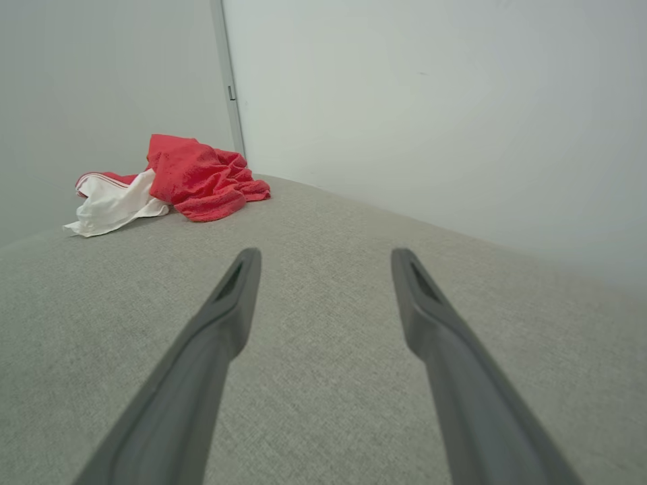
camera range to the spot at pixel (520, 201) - 49 cm
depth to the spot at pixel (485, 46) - 45 cm
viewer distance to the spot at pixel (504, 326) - 24 cm
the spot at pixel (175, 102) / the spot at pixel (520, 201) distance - 76 cm
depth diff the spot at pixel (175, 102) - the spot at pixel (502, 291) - 49 cm
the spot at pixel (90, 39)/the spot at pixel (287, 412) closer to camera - the spot at pixel (287, 412)
